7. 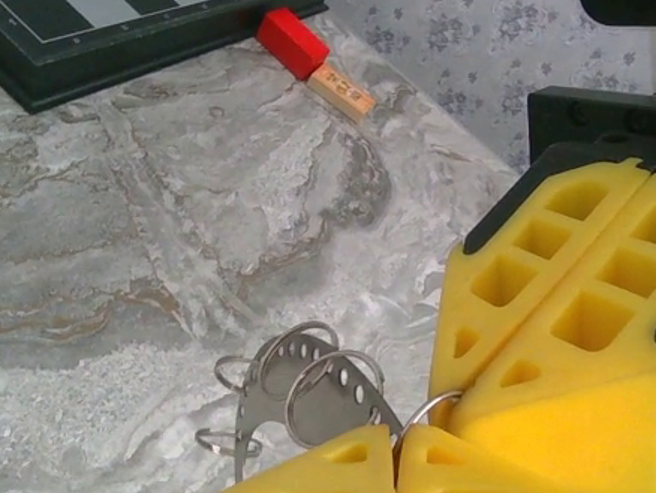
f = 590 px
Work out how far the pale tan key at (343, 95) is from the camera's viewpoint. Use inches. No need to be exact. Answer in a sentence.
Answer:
That's 21 inches.
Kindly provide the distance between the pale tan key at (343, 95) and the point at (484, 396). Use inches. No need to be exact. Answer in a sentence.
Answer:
I'd say 19 inches.
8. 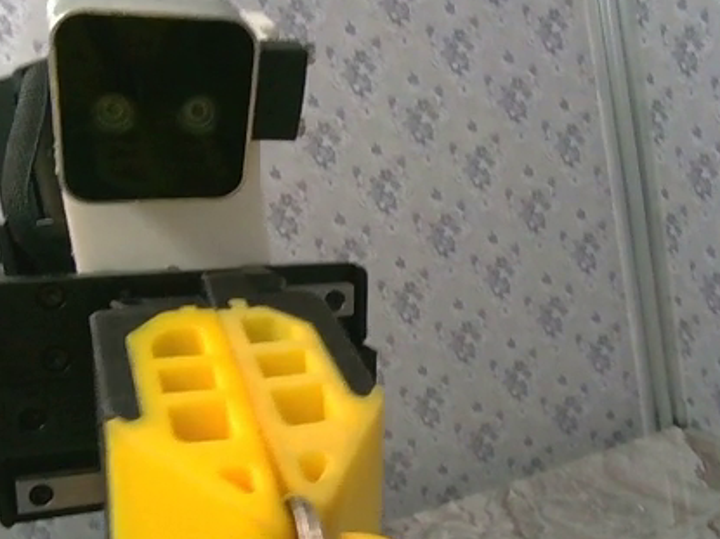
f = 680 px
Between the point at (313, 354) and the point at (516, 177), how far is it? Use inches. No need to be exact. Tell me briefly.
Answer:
~28 inches
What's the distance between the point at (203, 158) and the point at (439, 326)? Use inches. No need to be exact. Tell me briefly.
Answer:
Close to 26 inches.
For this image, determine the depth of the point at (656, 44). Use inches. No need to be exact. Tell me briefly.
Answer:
31 inches, roughly.
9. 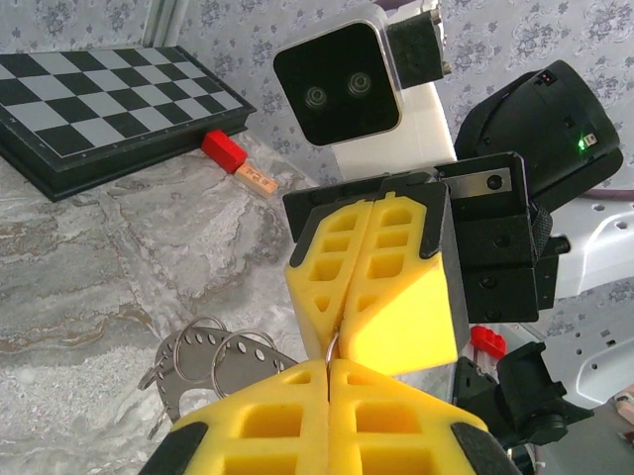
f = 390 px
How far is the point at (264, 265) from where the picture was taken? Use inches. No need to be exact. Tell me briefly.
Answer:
19 inches from the camera.
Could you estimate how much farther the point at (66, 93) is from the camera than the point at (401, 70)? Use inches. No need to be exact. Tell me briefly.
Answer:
Close to 12 inches.
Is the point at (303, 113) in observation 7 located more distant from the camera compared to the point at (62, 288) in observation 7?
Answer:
Yep.
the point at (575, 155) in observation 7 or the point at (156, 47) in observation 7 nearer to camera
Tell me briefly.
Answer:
the point at (575, 155) in observation 7
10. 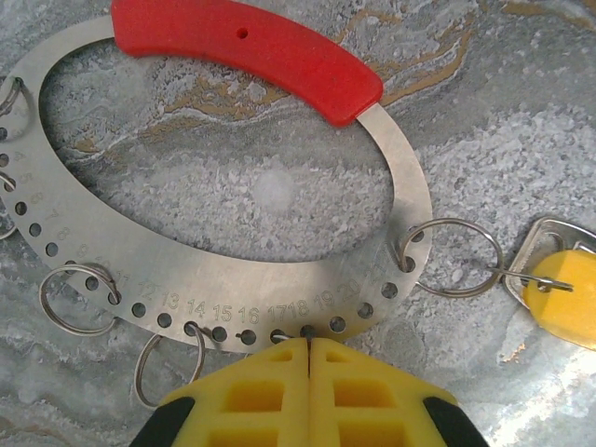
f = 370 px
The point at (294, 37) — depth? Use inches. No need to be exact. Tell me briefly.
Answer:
Estimated at 4 inches.
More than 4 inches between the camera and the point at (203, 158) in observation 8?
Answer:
Yep.
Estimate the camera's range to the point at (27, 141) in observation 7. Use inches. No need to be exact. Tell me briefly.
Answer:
15 inches or so.
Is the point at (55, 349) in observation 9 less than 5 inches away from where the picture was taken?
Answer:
Nope.
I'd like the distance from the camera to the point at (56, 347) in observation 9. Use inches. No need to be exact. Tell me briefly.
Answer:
Around 12 inches.
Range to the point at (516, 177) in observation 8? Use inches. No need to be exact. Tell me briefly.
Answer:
32 inches, roughly.
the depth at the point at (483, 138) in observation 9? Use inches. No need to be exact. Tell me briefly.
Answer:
Roughly 8 inches.
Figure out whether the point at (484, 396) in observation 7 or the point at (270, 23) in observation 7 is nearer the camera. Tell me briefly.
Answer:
The point at (484, 396) in observation 7, I think.
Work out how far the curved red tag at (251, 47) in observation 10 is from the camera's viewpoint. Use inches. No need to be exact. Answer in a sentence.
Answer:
I'd say 4 inches.
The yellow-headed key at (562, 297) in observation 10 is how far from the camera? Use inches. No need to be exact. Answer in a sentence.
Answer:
I'd estimate 3 inches.
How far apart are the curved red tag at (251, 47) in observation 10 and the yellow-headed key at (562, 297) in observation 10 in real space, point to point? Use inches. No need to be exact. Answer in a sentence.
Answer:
I'd say 4 inches.
